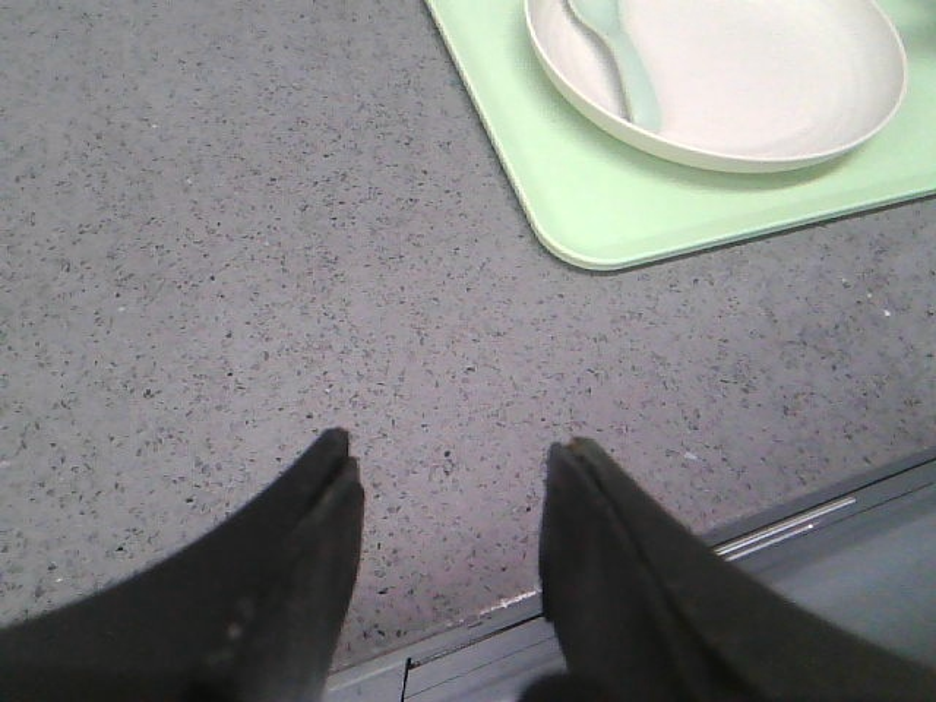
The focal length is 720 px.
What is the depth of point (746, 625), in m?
0.070
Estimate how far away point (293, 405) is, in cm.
30.5
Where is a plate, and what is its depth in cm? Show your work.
Location: (768, 87)
Opposite edges: (555, 86), (906, 86)
Apparent size = 906 - 555 = 351 px
Physical size ≈ 19.8 cm
Distance from the camera = focal length * physical size / apparent size = 720 * 19.8 / 351 = 40.6 cm
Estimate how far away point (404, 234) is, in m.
0.358
